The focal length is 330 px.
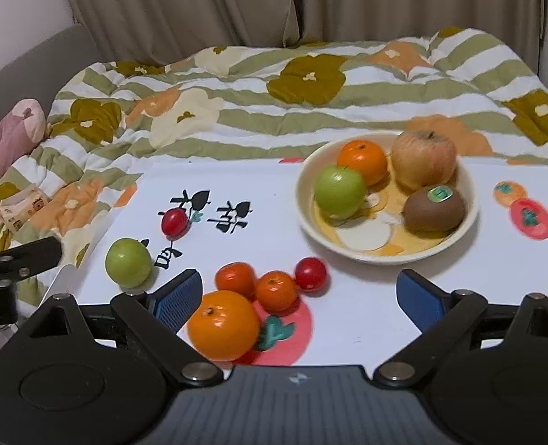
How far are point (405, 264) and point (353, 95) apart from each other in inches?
25.88

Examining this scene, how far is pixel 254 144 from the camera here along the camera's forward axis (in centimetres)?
83.9

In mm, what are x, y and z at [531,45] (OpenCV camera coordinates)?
(1056, -710, 932)

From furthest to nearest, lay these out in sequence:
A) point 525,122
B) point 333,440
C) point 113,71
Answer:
point 113,71
point 525,122
point 333,440

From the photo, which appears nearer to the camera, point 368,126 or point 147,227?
point 147,227

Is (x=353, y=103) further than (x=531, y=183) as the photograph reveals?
Yes

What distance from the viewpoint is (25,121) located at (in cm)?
85.9

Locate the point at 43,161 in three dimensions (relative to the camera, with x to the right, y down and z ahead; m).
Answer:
(-0.754, -0.178, 0.891)

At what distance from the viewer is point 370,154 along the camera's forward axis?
35.1 centimetres

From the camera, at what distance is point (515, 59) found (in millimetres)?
754

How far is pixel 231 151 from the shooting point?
0.840m

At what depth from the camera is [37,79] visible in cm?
106.4

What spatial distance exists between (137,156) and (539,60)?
1600mm

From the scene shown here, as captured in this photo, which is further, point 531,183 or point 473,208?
point 531,183

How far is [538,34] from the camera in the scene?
88.3 cm

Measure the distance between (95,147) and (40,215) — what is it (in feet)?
1.051

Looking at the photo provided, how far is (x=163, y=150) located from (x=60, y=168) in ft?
1.184

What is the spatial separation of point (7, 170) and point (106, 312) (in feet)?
3.690

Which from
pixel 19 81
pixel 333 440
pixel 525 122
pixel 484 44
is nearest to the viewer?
pixel 333 440

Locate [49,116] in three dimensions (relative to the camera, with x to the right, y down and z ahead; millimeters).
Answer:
(-930, -408, 1103)

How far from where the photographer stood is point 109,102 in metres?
1.114

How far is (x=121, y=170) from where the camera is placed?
2.949ft

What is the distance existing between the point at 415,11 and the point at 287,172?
44.34 inches
